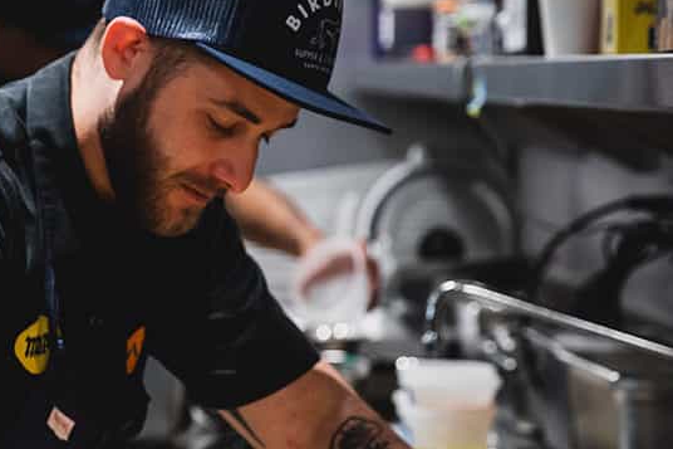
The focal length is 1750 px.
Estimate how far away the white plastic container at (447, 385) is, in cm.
251.4
